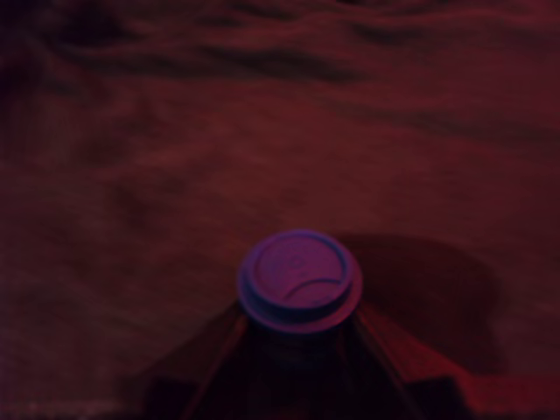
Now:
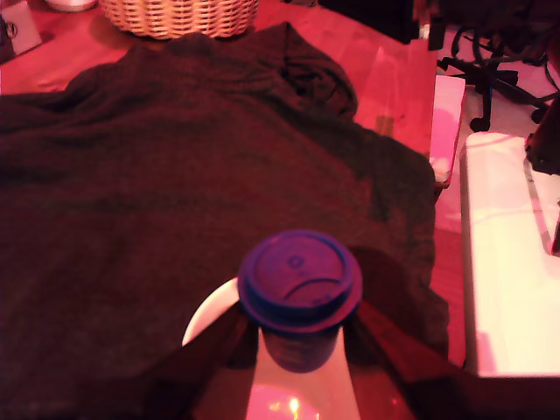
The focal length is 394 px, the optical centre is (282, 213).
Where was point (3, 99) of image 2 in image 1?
out of view
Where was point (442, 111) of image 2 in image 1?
out of view
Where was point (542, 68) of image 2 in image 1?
out of view
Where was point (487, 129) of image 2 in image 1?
out of view
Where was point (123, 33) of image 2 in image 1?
out of view
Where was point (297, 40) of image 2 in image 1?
out of view
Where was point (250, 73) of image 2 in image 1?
out of view
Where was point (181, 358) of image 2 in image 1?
on the gripper
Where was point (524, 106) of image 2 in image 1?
out of view
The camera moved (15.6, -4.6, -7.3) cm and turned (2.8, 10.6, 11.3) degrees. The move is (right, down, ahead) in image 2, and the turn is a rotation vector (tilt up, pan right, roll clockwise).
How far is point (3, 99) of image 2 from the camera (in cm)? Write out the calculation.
Same point in image 1: out of view, so can't triangulate
Depth: about 36.4 cm
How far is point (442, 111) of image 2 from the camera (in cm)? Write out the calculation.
Same point in image 1: out of view, so can't triangulate
Depth: about 101.1 cm
